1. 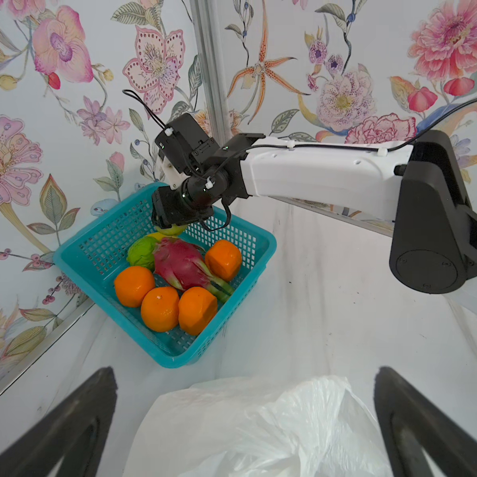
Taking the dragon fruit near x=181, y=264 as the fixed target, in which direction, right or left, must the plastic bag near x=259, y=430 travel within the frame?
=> left
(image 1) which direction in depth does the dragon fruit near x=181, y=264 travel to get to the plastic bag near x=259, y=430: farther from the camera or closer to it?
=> closer
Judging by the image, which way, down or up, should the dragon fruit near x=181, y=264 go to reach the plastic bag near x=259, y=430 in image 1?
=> down
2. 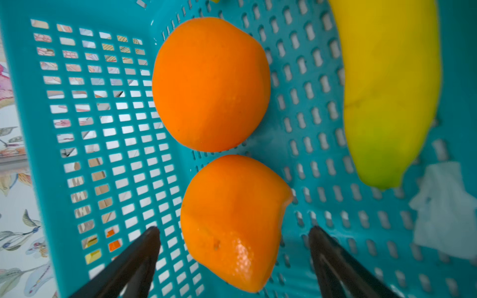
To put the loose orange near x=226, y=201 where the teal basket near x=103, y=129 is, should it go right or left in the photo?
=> left
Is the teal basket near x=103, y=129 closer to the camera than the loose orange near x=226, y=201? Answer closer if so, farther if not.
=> farther
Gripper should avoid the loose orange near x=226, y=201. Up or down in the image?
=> down
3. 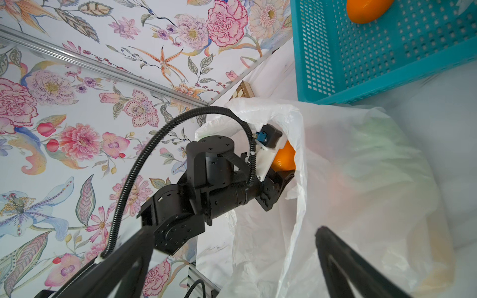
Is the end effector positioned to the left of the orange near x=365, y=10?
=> yes
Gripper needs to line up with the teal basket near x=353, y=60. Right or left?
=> right
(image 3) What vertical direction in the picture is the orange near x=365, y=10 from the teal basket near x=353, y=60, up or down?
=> up
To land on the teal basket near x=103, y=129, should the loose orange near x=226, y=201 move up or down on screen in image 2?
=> up
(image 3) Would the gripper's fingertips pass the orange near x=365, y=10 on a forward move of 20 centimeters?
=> no
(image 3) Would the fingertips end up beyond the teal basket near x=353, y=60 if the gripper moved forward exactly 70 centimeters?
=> yes
